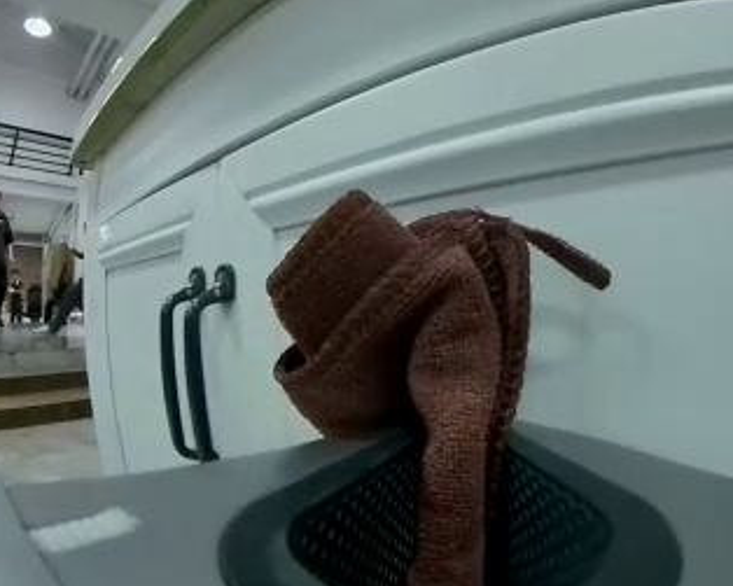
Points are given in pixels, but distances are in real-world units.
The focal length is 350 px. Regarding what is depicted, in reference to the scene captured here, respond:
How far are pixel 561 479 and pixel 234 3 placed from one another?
0.28 meters

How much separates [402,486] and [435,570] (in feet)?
0.10

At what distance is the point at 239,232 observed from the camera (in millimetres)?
187

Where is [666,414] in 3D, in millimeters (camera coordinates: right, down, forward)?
(80, 37, 74)

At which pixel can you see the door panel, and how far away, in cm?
(729,295), 6.2 cm

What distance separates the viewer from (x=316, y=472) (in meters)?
0.08

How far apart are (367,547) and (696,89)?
0.482 ft

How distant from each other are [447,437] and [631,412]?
0.05 meters

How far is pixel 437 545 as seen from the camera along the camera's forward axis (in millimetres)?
89

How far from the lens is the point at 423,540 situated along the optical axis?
0.297ft

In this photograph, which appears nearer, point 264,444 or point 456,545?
point 456,545

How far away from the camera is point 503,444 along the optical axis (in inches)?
3.42

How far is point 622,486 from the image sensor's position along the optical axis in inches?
2.21

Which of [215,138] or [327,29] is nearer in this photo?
[327,29]

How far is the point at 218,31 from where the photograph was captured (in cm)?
20.8

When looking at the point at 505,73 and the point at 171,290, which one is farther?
the point at 171,290

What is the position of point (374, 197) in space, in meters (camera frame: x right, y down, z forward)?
(0.002, -0.036, 0.133)

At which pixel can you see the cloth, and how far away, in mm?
(414, 365), 90 mm

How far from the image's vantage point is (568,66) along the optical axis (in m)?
0.08
